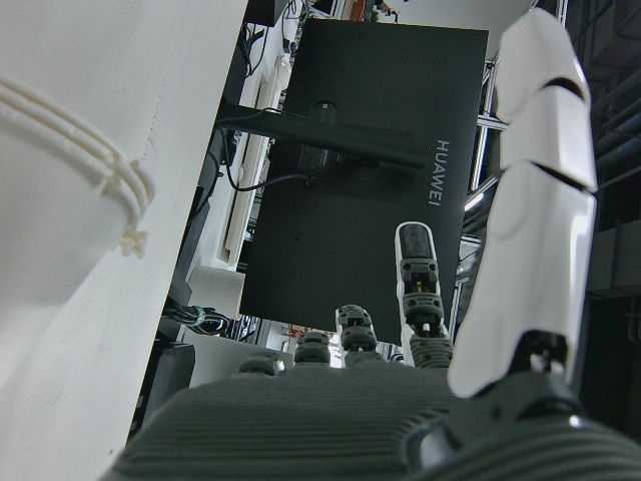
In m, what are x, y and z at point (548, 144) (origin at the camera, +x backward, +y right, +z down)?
(-0.088, 0.043, -0.019)

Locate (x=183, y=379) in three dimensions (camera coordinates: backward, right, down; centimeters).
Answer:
(-67.0, -19.8, 19.4)

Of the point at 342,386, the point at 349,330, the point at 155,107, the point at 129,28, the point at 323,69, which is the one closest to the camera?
the point at 342,386

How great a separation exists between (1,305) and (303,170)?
0.537 metres

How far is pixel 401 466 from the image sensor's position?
78 mm

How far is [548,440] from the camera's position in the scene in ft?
0.223

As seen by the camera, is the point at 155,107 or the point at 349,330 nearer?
the point at 349,330

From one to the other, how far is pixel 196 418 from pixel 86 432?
0.325m

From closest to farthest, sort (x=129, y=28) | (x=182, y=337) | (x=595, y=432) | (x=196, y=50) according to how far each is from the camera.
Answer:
(x=595, y=432) → (x=129, y=28) → (x=196, y=50) → (x=182, y=337)

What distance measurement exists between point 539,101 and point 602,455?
6.6 centimetres

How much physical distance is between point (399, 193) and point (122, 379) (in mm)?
460

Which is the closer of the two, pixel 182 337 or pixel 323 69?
pixel 182 337

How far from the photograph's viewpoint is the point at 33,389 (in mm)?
278

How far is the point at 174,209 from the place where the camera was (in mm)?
436

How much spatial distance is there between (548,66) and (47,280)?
0.274 m

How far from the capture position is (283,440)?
0.084 meters

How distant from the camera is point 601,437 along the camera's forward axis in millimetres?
68

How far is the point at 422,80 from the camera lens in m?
0.745

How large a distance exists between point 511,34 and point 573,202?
0.187ft

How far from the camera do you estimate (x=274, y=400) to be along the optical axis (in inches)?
3.71

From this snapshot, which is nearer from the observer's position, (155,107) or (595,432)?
(595,432)

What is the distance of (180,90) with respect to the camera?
1.300 feet

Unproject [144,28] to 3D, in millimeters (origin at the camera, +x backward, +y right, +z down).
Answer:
(-318, -121, -148)
